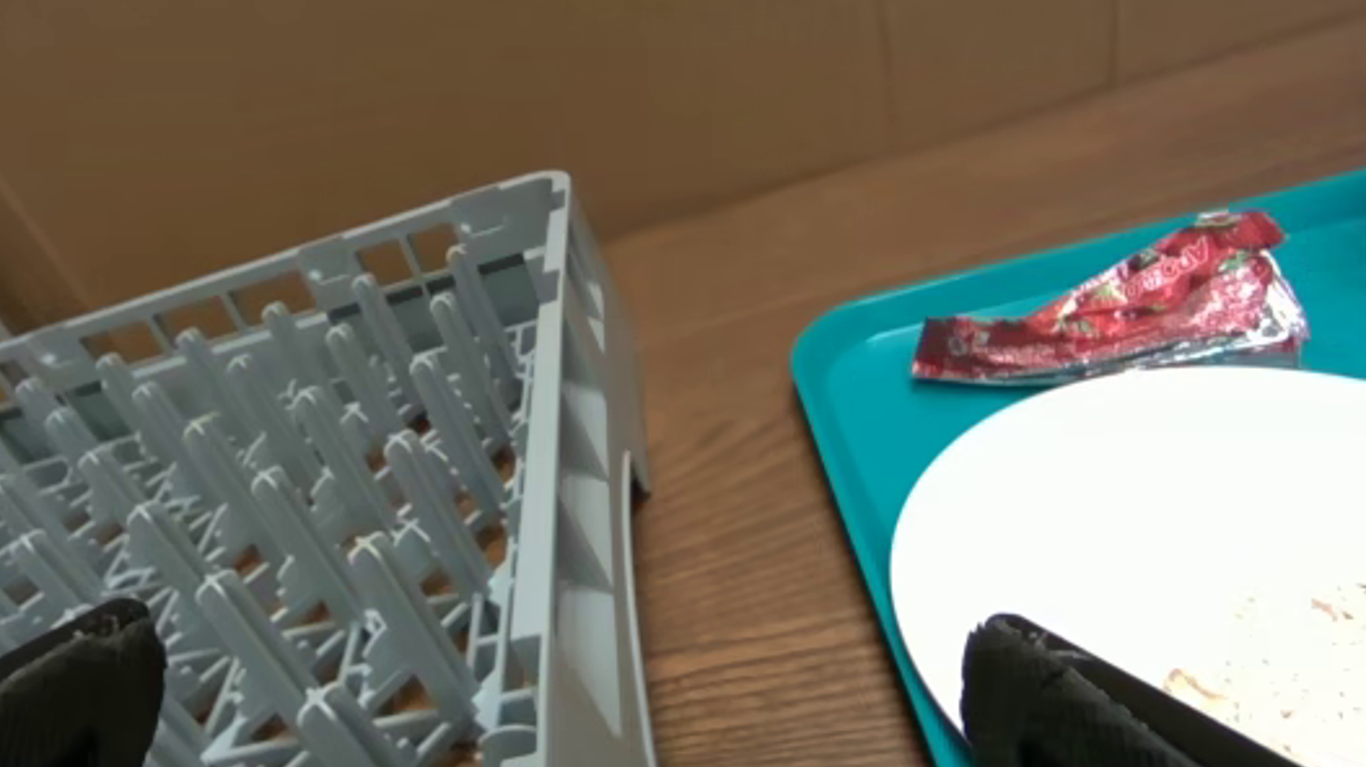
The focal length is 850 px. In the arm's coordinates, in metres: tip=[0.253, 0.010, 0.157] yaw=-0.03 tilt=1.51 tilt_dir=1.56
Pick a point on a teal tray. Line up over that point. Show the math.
Teal tray: at (885, 421)
Going straight down, the gripper lands: below the image
Gap right in the image ~ 0.091 m
Gap up in the image ~ 0.230 m
Image right, in the arm's axes = (cos(yaw), sin(yaw)) = (cos(-0.03), sin(-0.03)) = (1.000, -0.030)
Image up, in the arm's axes = (-sin(yaw), cos(yaw)) = (0.030, 1.000)
Move = gap right * image right + gap up * image up = 0.091 * (1.000, -0.030) + 0.230 * (0.030, 1.000) = (0.098, 0.227) m
New position = tip + move = (0.253, 0.010) + (0.098, 0.227) = (0.351, 0.237) m
Length of the move = sqrt(0.098**2 + 0.227**2) = 0.247 m
Lined up before moving (within 0.02 m)? 0.247 >= 0.02, so no
